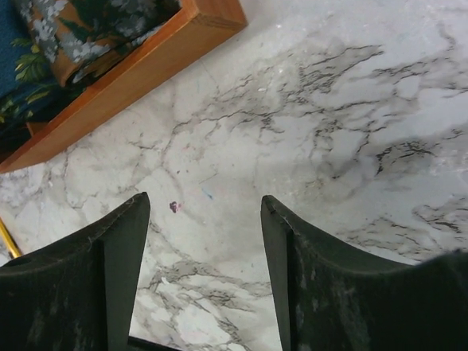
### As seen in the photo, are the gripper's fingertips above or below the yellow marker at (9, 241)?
above

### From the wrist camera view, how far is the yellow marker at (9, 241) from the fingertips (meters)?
roughly 0.399 m

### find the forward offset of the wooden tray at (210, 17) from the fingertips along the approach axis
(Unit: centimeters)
roughly 6.1 cm

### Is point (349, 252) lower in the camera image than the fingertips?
yes

